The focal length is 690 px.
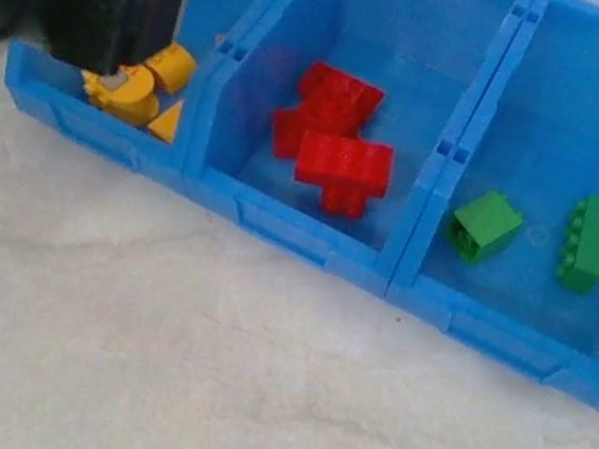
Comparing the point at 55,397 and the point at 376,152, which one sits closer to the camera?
the point at 55,397

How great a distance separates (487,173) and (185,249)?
235 millimetres

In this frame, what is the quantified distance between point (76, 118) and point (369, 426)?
0.284 m

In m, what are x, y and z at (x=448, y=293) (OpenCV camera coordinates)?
(0.090, 0.041, 0.420)

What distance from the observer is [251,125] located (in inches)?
19.53

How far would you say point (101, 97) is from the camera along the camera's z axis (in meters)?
0.514

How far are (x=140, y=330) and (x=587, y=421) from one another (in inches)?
11.56

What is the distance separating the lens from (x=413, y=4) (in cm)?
53.4

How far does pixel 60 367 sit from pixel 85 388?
22mm

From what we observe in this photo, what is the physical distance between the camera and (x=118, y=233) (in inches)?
19.49

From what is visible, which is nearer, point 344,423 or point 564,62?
point 344,423

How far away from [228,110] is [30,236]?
0.563 feet

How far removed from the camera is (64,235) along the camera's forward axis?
492mm

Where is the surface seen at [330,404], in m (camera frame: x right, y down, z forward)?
(0.019, 0.113, 0.443)

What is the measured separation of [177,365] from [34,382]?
8.9 cm

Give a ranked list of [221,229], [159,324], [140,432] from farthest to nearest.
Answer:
[221,229] → [159,324] → [140,432]

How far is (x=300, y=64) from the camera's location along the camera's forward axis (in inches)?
20.93

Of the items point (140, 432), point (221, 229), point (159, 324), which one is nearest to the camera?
point (140, 432)

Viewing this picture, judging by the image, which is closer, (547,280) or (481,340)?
(481,340)

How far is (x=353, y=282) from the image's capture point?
0.457 meters

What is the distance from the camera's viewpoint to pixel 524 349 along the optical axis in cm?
41.5

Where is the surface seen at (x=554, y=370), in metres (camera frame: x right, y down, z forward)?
(0.151, 0.086, 0.413)

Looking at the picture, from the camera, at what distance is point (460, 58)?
0.553 m
